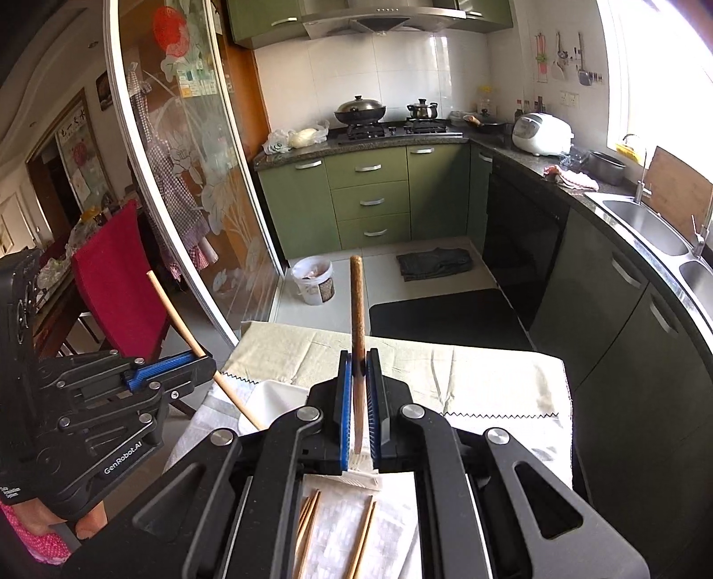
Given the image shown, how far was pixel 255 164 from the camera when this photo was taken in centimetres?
139.9

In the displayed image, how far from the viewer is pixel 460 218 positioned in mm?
1702

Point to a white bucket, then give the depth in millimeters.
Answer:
(314, 281), 1501 millimeters

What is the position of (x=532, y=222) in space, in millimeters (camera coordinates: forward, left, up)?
(944, -742, 299)

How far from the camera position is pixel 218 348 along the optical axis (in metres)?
1.467

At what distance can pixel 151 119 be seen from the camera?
55.7 centimetres

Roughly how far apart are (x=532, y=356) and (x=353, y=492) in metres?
0.352

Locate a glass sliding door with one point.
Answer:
[187, 201]

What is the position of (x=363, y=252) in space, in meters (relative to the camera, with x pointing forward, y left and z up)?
(1.872, -0.066, 0.287)

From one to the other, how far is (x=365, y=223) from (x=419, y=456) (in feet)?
5.671

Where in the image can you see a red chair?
[112, 290]

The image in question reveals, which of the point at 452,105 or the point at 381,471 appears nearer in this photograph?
the point at 381,471

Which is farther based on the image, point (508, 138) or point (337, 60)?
point (337, 60)

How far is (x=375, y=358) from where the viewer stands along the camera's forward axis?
0.114 m

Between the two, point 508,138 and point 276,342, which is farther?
point 508,138

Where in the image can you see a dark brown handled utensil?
(358,307)

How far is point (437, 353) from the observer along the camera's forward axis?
42.8 centimetres

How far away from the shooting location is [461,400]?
359mm

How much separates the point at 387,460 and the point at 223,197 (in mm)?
1302

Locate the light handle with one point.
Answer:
(178, 321)

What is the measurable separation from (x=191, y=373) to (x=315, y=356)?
12.86 inches

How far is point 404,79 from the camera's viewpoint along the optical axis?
1505mm
